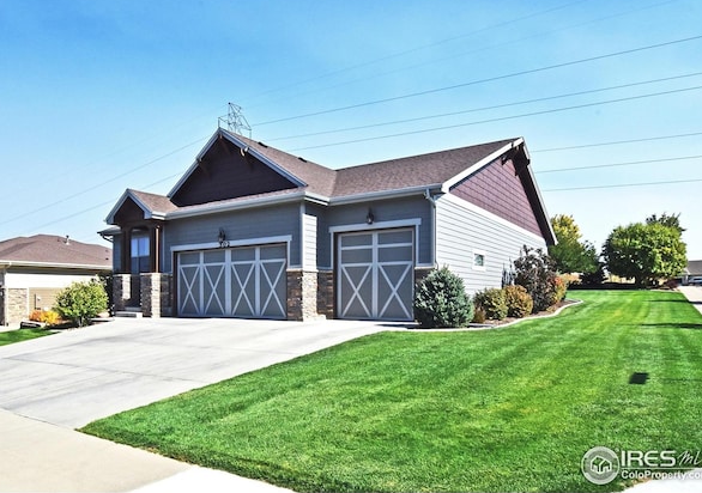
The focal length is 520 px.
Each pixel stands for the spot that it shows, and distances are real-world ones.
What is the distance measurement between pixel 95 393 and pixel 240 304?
10579 mm

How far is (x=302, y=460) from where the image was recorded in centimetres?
491

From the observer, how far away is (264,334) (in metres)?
13.8

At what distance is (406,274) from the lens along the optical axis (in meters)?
16.1

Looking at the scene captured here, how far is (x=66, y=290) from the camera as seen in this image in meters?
19.2

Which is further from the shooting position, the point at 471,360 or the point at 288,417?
the point at 471,360

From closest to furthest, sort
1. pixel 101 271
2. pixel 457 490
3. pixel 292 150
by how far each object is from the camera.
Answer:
pixel 457 490
pixel 292 150
pixel 101 271

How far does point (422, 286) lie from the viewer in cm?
1405

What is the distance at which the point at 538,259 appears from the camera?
21.7m

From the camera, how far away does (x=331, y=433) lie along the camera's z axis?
18.4ft

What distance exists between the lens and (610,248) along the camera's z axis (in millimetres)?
49670

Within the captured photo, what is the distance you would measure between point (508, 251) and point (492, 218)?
2.69 meters

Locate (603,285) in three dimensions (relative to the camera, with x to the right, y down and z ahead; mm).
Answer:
(21489, 3326, 44226)

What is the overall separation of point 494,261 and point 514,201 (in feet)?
14.1

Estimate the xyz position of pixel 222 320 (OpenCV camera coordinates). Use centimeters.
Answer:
(-454, 260, 1811)

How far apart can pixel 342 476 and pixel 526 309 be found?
48.0 ft

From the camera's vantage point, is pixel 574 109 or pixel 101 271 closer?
pixel 574 109

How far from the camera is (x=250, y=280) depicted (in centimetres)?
1874

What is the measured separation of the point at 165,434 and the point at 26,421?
8.46 feet

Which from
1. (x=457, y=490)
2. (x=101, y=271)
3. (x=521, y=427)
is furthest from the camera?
(x=101, y=271)

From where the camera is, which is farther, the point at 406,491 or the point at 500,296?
the point at 500,296

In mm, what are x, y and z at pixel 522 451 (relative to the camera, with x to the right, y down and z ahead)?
(1602, 1916, 4814)

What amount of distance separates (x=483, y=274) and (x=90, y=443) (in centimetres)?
1522
